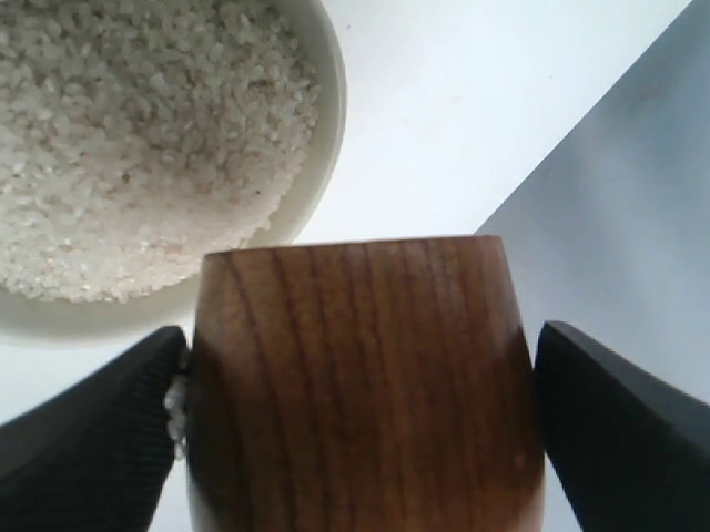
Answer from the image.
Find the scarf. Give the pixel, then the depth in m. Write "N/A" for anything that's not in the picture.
N/A
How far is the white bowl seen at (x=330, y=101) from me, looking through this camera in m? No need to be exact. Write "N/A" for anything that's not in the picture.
0.17 meters.
